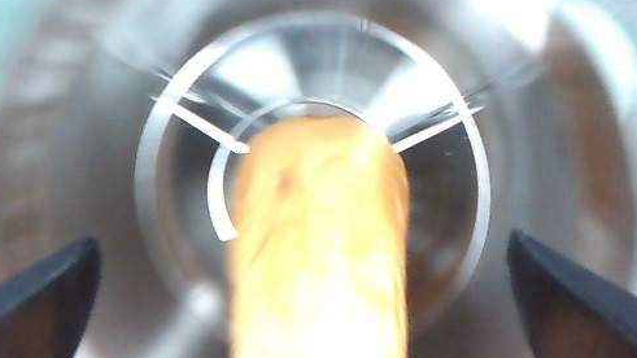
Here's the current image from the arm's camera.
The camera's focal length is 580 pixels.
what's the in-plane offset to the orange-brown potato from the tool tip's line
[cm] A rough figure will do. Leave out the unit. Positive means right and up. +0, -1
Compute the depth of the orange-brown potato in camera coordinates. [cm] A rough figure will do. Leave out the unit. 13
